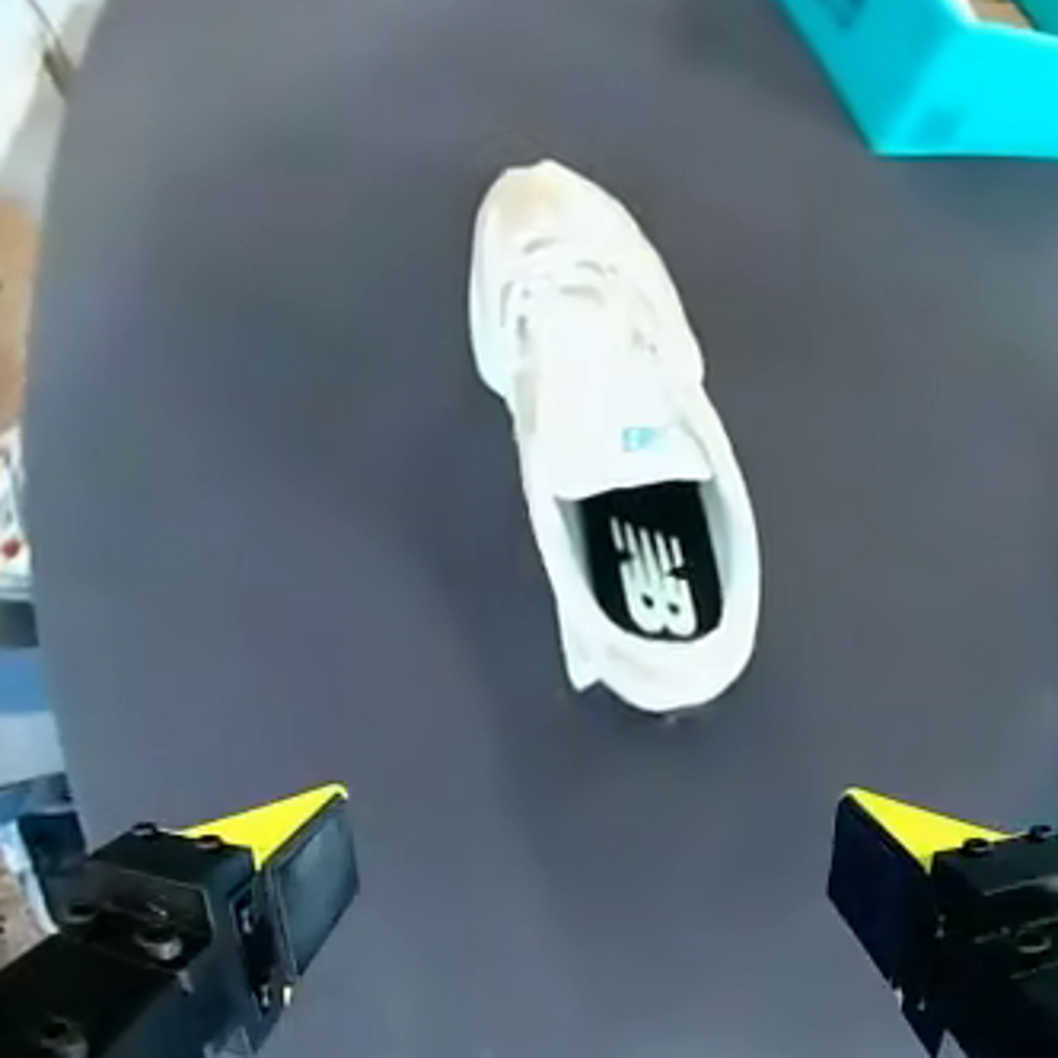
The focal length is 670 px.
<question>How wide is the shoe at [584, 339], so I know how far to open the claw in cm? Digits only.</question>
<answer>8.0</answer>
